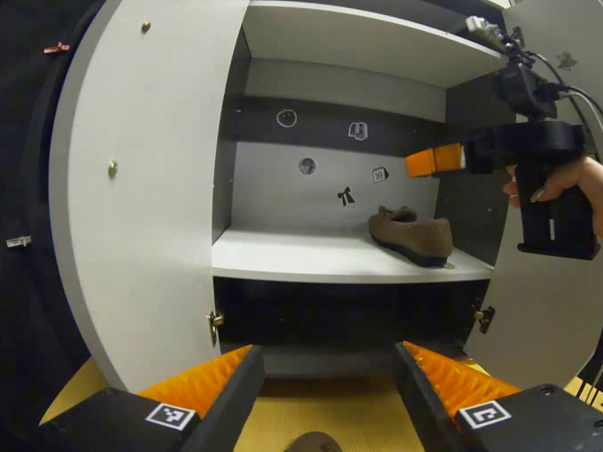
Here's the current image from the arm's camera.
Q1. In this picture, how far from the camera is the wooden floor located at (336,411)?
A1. around 414 millimetres

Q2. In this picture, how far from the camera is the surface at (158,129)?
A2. around 180 millimetres

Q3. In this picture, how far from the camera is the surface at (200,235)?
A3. around 321 millimetres

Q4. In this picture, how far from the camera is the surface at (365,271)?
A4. around 394 millimetres

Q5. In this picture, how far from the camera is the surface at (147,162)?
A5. around 172 millimetres

